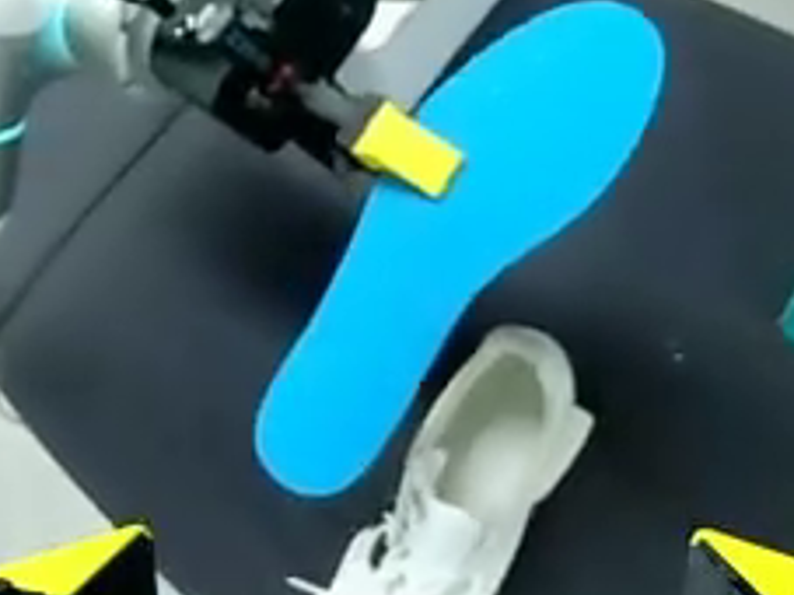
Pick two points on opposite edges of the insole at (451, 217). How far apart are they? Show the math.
Physical size ~ 25.9 cm
Opposite edges: (256, 445), (633, 7)
Size in pixels = sqrt((633 - 256)**2 + (445 - 7)**2) = 578 px
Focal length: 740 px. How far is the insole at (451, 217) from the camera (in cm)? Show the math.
Distance = focal length * physical size / size in pixels = 740 * 25.9 / 578 = 33.2 cm
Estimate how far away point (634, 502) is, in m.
0.482
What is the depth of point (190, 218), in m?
0.640
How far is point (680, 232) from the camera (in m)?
0.563
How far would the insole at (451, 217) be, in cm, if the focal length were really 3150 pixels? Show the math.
Distance = focal length * physical size / size in pixels = 3150 * 25.9 / 578 = 141.2 cm
